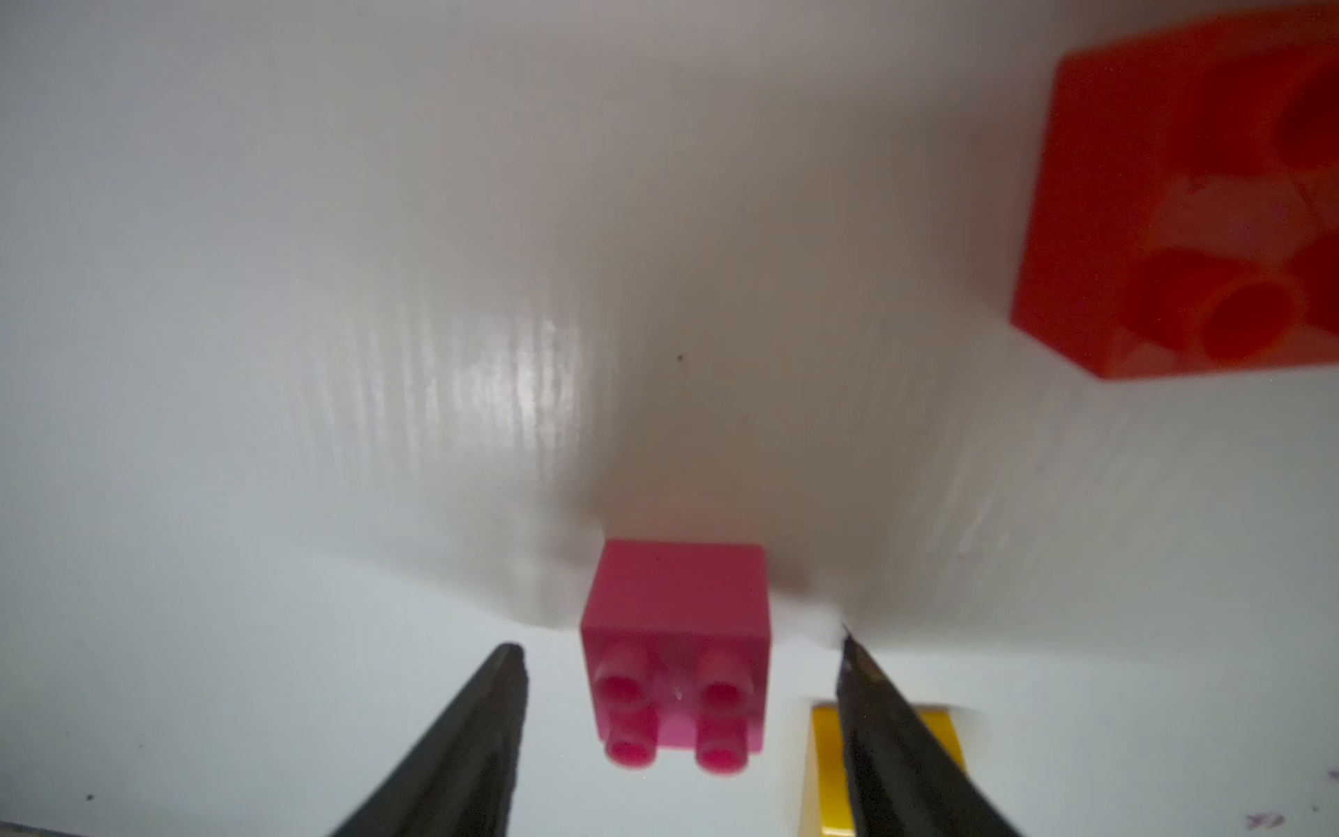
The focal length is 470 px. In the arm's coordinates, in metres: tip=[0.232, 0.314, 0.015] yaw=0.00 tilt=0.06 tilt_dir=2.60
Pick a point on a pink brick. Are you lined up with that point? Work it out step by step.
Pink brick: at (678, 602)
Going straight down, the gripper lands at: (677, 681)
Gap right in the image ≈ 0.000 m
Gap up in the image ≈ 0.022 m
Image right, in the arm's axes = (cos(yaw), sin(yaw)) = (cos(0.00), sin(0.00)) = (1.000, 0.000)
Image up, in the arm's axes = (-sin(yaw), cos(yaw)) = (0.000, 1.000)
Move = gap right × image right + gap up × image up = 0.000 × (1.000, 0.000) + 0.022 × (0.000, 1.000) = (0.000, 0.022) m
Goal = tip + move = (0.232, 0.314) + (0.000, 0.022) = (0.232, 0.336) m
Length of the move = √(0.000² + 0.022²) = 0.022 m
Lined up (within 0.02 m)? 0.022 ≥ 0.02, so no
